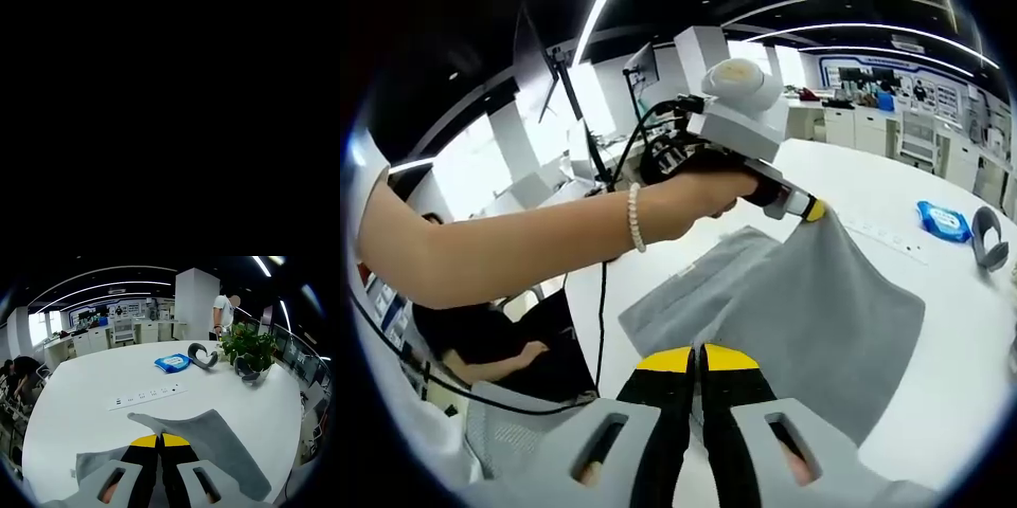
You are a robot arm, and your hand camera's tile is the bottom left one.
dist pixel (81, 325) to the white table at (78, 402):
13.8 ft
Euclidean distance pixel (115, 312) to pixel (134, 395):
19.2 ft
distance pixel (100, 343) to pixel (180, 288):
10.1 ft
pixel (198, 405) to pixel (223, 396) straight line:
0.4 ft
